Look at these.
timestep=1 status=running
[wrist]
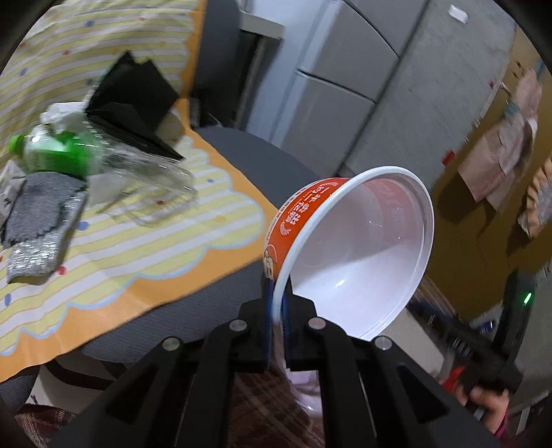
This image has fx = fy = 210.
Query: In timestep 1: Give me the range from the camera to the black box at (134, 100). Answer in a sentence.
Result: Seen from the camera, the black box at (134, 100) lies at a depth of 21.4 centimetres.
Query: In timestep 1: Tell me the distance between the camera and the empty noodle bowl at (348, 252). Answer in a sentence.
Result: Relative to the camera, the empty noodle bowl at (348, 252) sits at a depth of 17.9 centimetres.
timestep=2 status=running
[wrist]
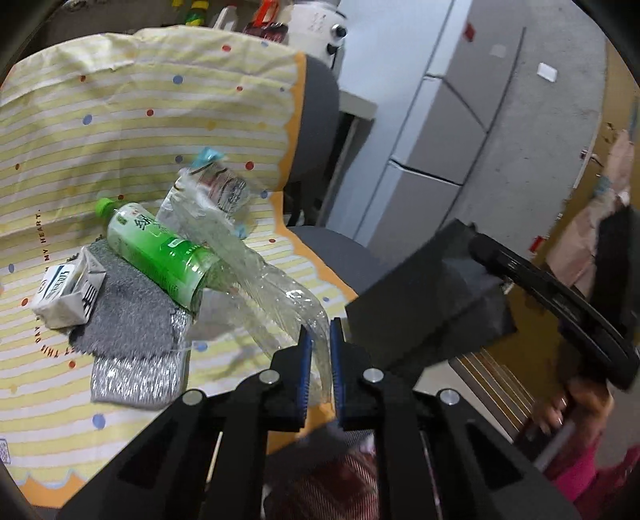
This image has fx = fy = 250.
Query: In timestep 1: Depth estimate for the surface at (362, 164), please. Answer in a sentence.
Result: Seen from the camera, the surface at (362, 164) lies at a depth of 100.9 centimetres.
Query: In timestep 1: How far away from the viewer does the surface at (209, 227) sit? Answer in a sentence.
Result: The camera is separated from the surface at (209, 227) by 21.2 centimetres.
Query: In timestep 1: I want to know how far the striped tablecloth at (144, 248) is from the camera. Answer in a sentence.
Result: The z-distance from the camera to the striped tablecloth at (144, 248) is 17.0 centimetres.
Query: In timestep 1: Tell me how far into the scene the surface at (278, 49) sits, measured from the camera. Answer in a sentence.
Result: The scene depth at the surface at (278, 49) is 46.6 centimetres.
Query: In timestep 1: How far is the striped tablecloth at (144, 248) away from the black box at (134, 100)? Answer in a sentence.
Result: Taking depth into account, the striped tablecloth at (144, 248) and the black box at (134, 100) are 22.9 centimetres apart.
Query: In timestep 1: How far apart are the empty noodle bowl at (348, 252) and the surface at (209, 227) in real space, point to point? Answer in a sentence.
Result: From the empty noodle bowl at (348, 252) to the surface at (209, 227) it is 13.8 centimetres.
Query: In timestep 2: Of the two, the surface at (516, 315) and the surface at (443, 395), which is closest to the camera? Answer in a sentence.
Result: In the depth comparison of the surface at (516, 315) and the surface at (443, 395), the closer one is the surface at (443, 395).
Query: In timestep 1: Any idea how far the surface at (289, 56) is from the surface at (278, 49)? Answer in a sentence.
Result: The surface at (278, 49) lies at a distance from the surface at (289, 56) of about 5.7 centimetres.
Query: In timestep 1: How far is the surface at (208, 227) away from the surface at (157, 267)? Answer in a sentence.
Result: The Euclidean distance from the surface at (208, 227) to the surface at (157, 267) measures 6.9 centimetres.
